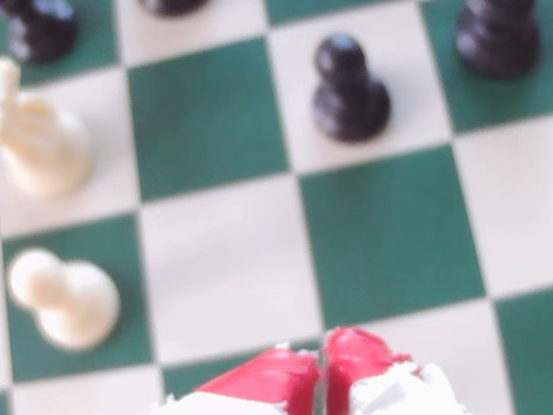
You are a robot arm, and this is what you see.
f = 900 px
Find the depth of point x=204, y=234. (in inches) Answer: 8.0 inches.
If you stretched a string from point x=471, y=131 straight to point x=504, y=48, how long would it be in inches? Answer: roughly 0.8 inches
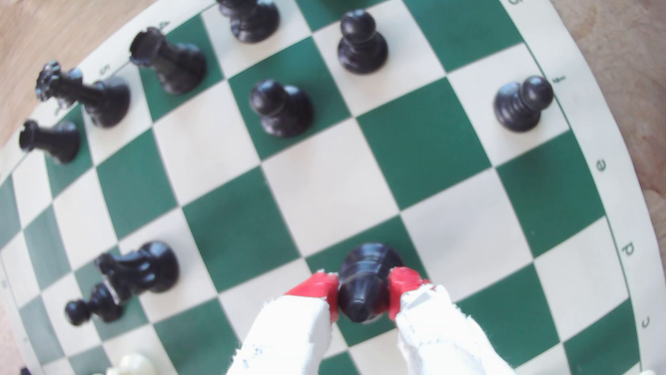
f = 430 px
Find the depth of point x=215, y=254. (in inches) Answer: 6.0 inches.
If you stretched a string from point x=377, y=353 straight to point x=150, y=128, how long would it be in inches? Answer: roughly 5.0 inches
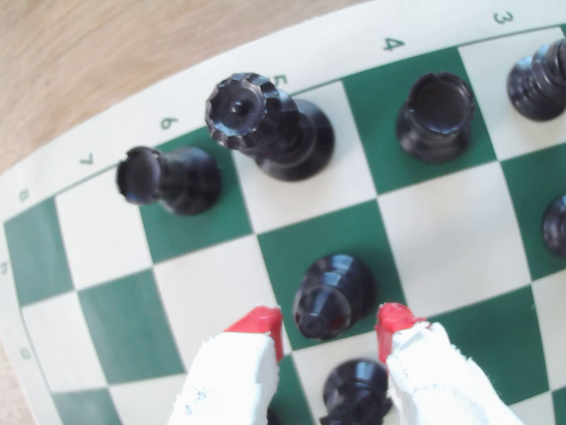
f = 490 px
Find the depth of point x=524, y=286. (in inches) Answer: 4.9 inches.
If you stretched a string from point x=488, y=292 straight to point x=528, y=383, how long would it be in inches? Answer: roughly 1.3 inches
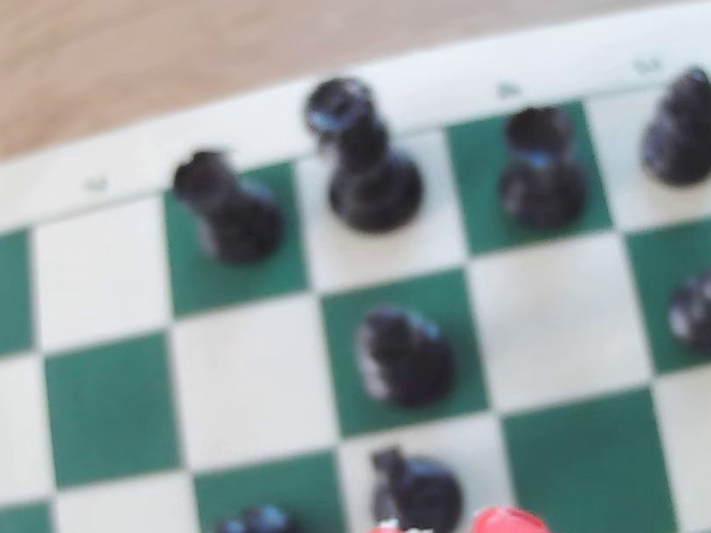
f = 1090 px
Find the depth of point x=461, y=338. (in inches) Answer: 9.9 inches.
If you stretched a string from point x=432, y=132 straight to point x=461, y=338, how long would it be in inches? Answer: roughly 2.1 inches
